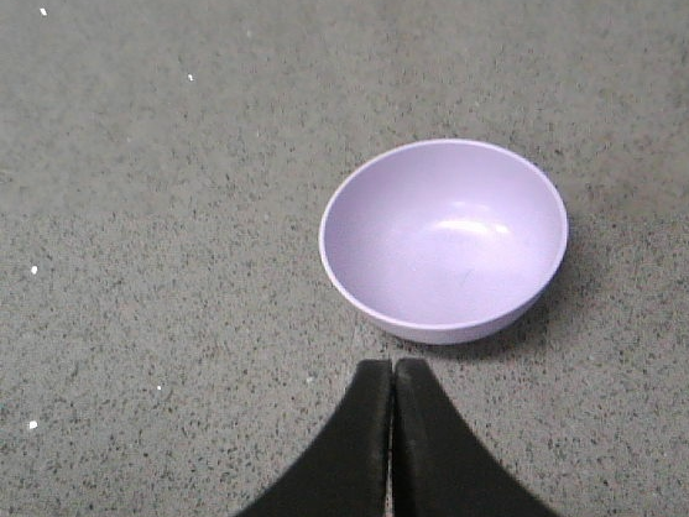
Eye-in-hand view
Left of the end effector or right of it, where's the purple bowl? right
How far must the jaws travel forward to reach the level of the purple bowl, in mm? 257
